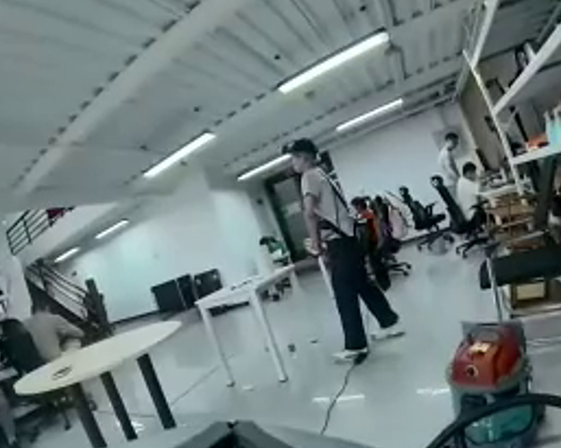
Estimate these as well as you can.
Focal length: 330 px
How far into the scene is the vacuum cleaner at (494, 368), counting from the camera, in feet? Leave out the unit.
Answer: 3.3
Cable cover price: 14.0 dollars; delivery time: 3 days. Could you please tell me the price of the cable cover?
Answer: The cable cover costs 14.0 dollars.
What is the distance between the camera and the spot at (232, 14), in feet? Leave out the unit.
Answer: 7.6
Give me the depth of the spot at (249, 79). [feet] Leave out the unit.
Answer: 12.7
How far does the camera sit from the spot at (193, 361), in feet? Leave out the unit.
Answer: 11.5
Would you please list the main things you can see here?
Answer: I can see several people, white-topped tables, office chairs, a staircase, shelves, ceiling lights, and a red and dark machine on the floor.
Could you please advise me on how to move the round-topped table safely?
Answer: Clear anything off the top first, then lift it by its sturdy edges with a helper rather than dragging it.
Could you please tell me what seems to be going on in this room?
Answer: It looks like an ordinary working day, with one person standing in the middle of the room while others sit around the workspace.
